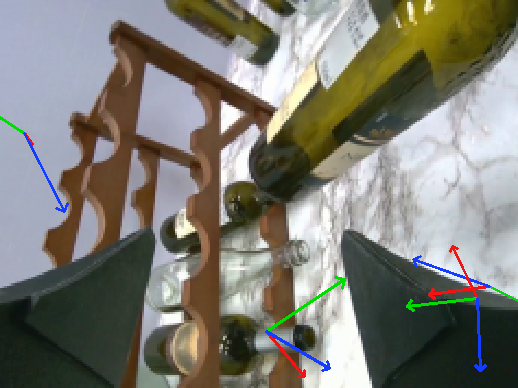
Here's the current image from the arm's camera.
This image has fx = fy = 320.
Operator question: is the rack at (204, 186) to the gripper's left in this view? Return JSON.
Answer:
{"estimate": true}
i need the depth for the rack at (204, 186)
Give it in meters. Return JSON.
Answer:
{"estimate_m": 0.384}
